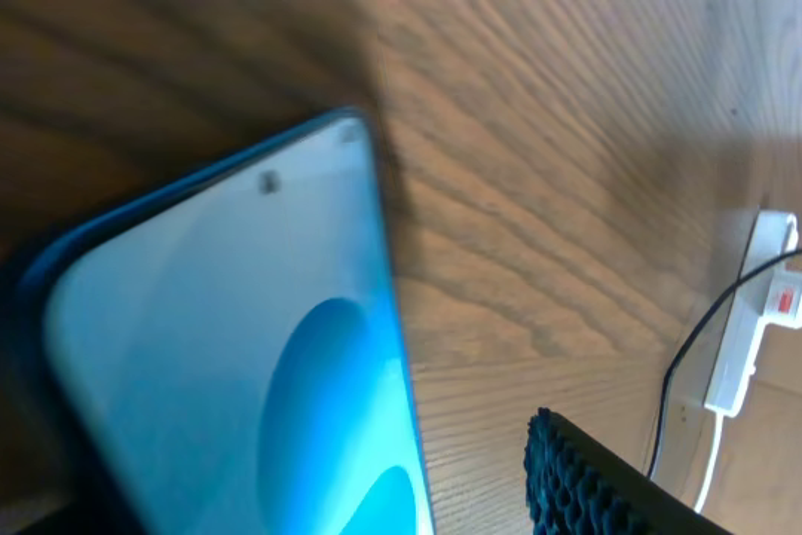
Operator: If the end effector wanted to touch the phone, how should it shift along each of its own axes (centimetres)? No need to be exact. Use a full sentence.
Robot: The hand-frame displacement from the fingertips to the phone is 3 cm left, 3 cm up and 1 cm back.
